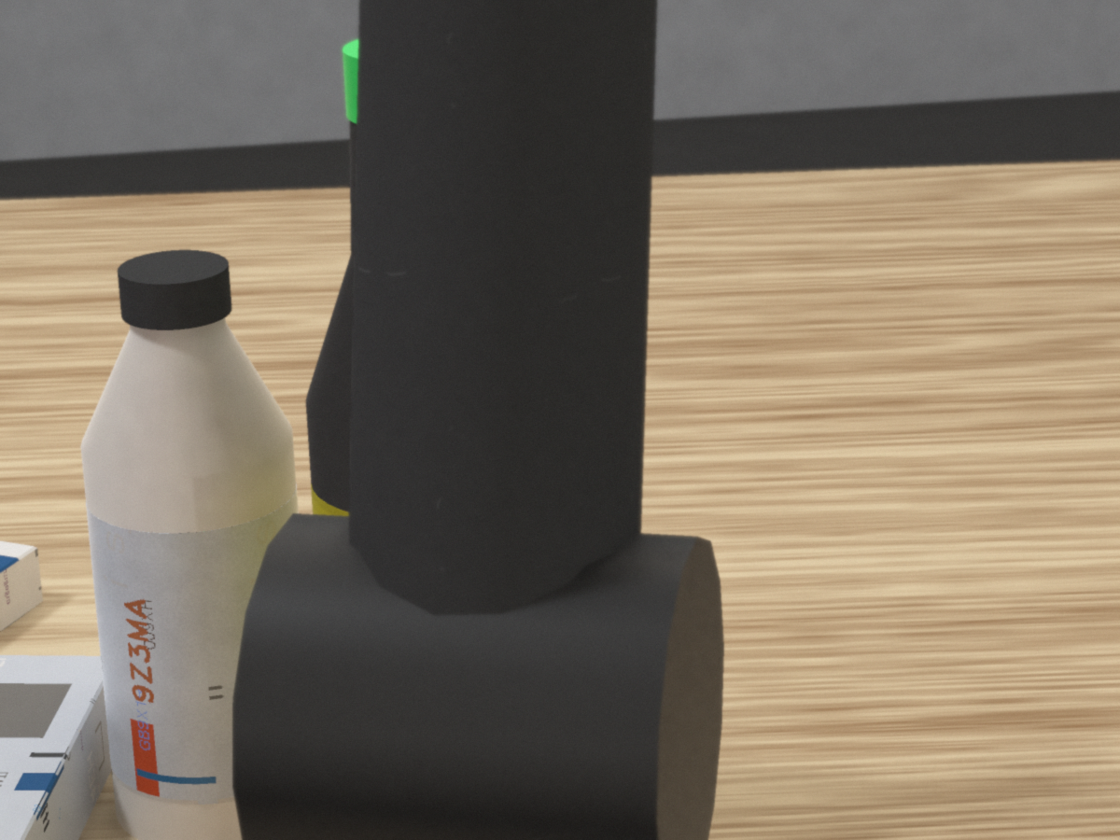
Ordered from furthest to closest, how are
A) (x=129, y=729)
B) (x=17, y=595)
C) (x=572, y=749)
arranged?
(x=17, y=595) → (x=129, y=729) → (x=572, y=749)

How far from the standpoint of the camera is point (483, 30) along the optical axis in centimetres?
46.4

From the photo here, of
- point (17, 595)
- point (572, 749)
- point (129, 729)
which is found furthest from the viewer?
point (17, 595)

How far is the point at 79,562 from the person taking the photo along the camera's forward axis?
1022mm

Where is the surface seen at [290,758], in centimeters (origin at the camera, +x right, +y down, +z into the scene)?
(-4.3, 5.5, 47.5)

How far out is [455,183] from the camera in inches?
18.40

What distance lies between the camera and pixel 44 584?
3.298ft

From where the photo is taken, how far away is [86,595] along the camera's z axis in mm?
996

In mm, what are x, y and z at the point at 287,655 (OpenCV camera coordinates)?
(-44, 38, 476)

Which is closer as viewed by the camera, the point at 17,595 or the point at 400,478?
the point at 400,478

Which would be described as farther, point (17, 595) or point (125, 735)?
point (17, 595)

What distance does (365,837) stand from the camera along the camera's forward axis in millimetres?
478

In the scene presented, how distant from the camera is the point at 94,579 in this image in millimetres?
819

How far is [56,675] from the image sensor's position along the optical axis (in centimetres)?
87.1

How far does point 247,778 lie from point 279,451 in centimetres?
33.2

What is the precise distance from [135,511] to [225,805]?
0.091 m

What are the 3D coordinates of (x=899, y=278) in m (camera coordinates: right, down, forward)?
(0.148, -0.062, 1.284)

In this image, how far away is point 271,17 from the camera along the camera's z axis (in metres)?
4.142

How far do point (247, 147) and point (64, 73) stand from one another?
0.275 m

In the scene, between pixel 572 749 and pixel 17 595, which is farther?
pixel 17 595

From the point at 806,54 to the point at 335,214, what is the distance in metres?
2.925

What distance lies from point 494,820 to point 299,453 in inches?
25.60

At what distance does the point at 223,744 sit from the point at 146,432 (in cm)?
9.2
